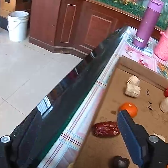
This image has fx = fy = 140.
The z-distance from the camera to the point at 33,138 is 0.086 metres.
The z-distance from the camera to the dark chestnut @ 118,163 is 0.159 metres.
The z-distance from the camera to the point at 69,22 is 1.436 metres.
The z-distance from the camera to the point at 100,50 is 0.416 metres.
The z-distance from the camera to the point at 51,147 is 0.177 metres.
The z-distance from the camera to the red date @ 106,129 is 0.195 metres.
